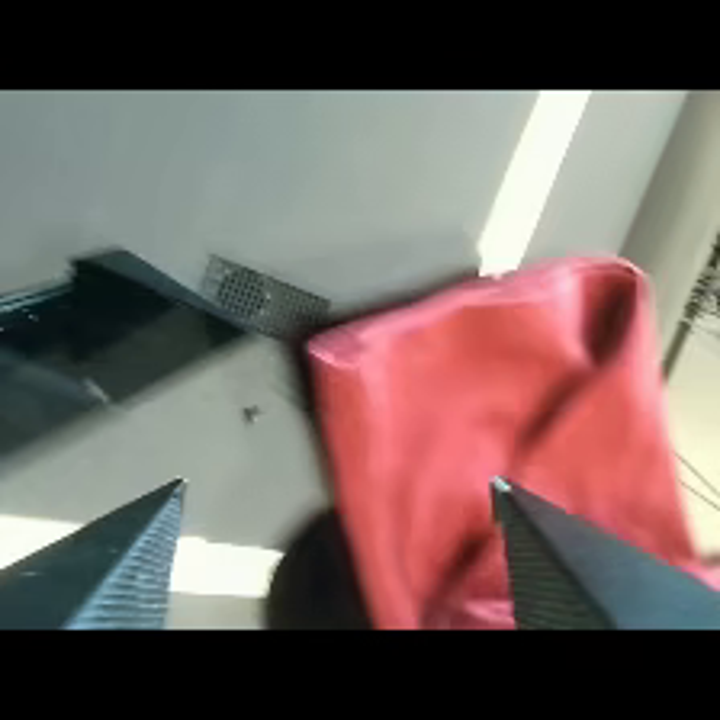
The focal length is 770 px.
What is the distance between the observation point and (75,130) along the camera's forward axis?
0.598 feet
